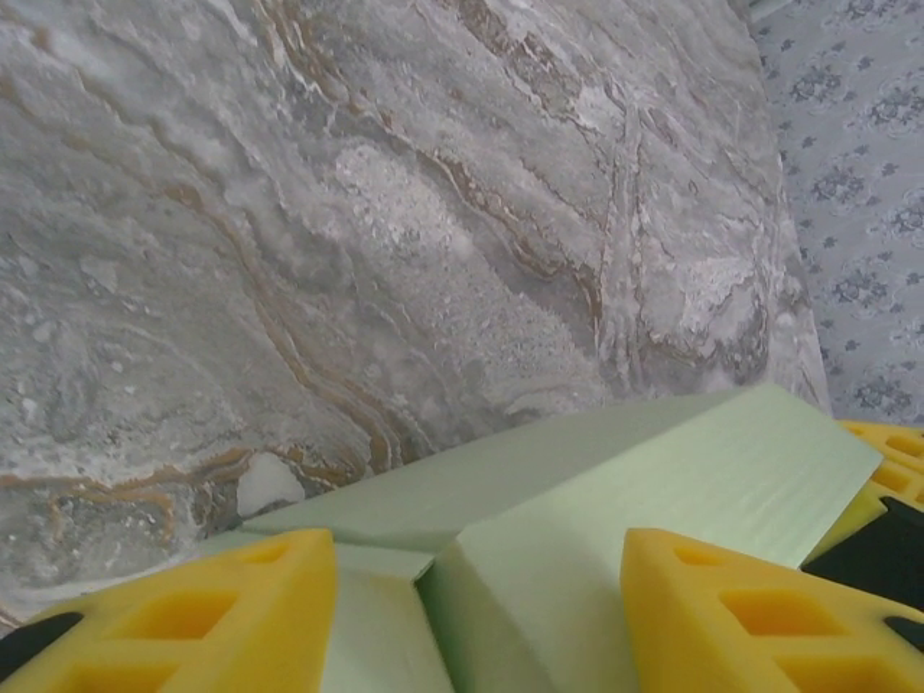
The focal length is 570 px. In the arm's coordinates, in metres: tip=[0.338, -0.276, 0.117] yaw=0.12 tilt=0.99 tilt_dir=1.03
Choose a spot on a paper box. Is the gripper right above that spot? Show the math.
Paper box: at (578, 506)
Going straight down, the gripper lands at: (477, 560)
Error right in the picture ~ 0.022 m
Error up in the picture ~ 0.008 m
Picture right, in the arm's axes = (cos(yaw), sin(yaw)) = (cos(0.12), sin(0.12)) = (0.993, 0.120)
Picture up, in the arm's axes = (-sin(yaw), cos(yaw)) = (-0.120, 0.993)
Move = error right * picture right + error up * picture up = 0.022 * (0.993, 0.120) + 0.008 * (-0.120, 0.993) = (0.021, 0.011) m
Goal = tip + move = (0.338, -0.276) + (0.021, 0.011) = (0.359, -0.265) m
Distance to move = sqrt(0.021**2 + 0.011**2) = 0.024 m
Lined up (within 0.02 m)? 0.024 >= 0.02, so no
